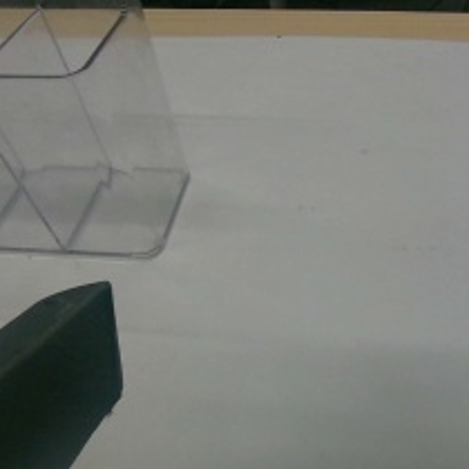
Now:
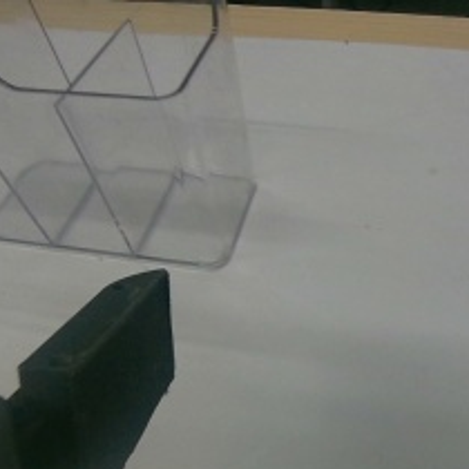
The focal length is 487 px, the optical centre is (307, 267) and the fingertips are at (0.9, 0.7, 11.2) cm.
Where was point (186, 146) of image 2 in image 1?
[110, 140]
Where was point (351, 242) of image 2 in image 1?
[286, 223]
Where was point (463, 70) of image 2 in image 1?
[391, 57]
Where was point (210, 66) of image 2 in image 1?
[121, 46]
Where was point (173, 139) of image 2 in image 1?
[96, 134]
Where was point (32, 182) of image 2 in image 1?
out of view
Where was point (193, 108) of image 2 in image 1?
[106, 91]
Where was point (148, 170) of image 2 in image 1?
[74, 168]
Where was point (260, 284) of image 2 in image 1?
[194, 271]
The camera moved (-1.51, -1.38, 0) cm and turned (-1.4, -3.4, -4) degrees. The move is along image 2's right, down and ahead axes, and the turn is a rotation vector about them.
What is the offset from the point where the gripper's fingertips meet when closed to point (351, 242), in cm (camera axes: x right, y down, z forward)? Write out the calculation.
Same point in image 1: (286, 223)
Lens distortion: small
Without the rotation = (286, 223) rotated by (1.4, 3.4, 4) degrees = (318, 211)
Shift in x = 318 − 351 = -33 px
Pixels from centre = 318 − 307 = 11 px
Depth = (focal length × move right − pixels from centre × move ahead) ÷ shift = (487 × (-1.51) − 11 × 0) ÷ (-33) = (-735.37 − 0) ÷ (-33) = -735.37 ÷ (-33) = 22.3 cm
Right of the camera = (x − centre x) × depth ÷ focal length = (351 − 307) × 22.3 ÷ 487 = 2.0 cm
Down from the camera = (y − centre y) × depth ÷ focal length = (242 − 267) × 22.3 ÷ 487 = -1.1 cm
From the fingertips = (right, down, depth) − fingertips = (2.0, -1.1, 22.3) − (0.9, 0.7, 11.2) = (1.1, -1.8, 11.1) cm
Between the fingers? no
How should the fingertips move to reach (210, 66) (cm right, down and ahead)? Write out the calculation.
Same point in image 1: (121, 46)
Lens distortion: small
Without the rotation = (121, 46) rotated by (1.4, 3.4, 4) degrees = (167, 25)
Shift in x = 167 − 210 = -43 px
Pixels from centre = 167 − 307 = -140 px
Depth = (focal length × move right − pixels from centre × move ahead) ÷ shift = (487 × (-1.51) − (-140) × 0) ÷ (-43) = (-735.37 − 0) ÷ (-43) = -735.37 ÷ (-43) = 17.1 cm
Right of the camera = (x − centre x) × depth ÷ focal length = (210 − 307) × 17.1 ÷ 487 = -3.4 cm
Down from the camera = (y − centre y) × depth ÷ focal length = (66 − 267) × 17.1 ÷ 487 = -7.1 cm
From the fingertips = (right, down, depth) − fingertips = (-3.4, -7.1, 17.1) − (0.9, 0.7, 11.2) = (-4.3, -7.8, 5.9) cm
Between the fingers? no
